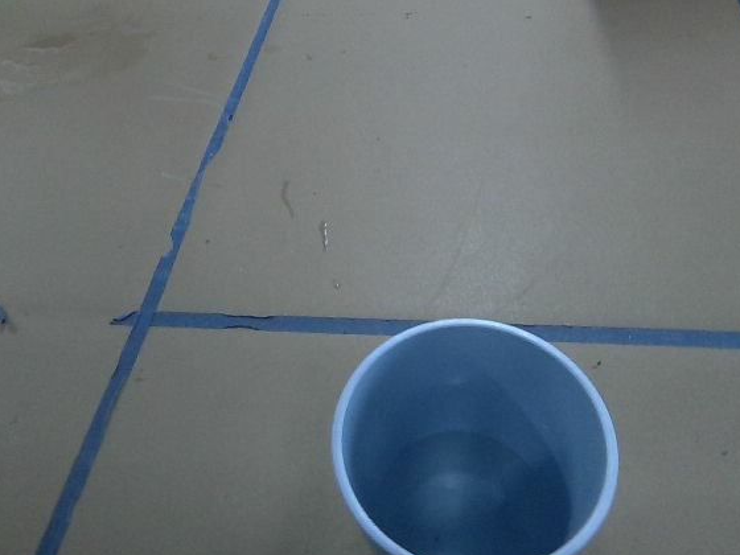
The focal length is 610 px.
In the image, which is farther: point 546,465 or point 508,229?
point 508,229

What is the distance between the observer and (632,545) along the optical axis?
24.9 centimetres

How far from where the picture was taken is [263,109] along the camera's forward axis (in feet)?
1.499

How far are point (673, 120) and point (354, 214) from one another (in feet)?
0.748

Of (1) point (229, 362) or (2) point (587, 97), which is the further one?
(2) point (587, 97)

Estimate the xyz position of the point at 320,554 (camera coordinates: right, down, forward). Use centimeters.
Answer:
(-2.1, 11.5, 25.6)

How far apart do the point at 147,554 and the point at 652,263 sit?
291 millimetres

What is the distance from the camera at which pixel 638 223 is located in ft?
1.169

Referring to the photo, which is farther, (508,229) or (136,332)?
(508,229)

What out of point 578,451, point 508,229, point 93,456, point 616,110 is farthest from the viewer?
point 616,110

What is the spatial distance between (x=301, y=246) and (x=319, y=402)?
105 mm

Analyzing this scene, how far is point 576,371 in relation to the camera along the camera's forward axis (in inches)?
7.19

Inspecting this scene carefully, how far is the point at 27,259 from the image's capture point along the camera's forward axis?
1.237 feet

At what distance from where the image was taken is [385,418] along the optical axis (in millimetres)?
222

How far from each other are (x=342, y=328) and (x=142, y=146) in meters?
0.223

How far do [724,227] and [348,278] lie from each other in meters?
0.219

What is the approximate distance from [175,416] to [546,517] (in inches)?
7.04

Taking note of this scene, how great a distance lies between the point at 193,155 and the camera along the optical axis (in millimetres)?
428

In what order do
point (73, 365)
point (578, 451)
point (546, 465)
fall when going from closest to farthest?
point (578, 451)
point (546, 465)
point (73, 365)

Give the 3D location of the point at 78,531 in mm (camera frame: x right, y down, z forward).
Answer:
(-128, 112, 270)

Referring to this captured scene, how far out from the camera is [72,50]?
1.741 feet

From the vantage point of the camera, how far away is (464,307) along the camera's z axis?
0.329 metres

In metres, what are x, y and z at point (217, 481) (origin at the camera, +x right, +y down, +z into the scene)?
(-0.069, 0.093, 0.279)
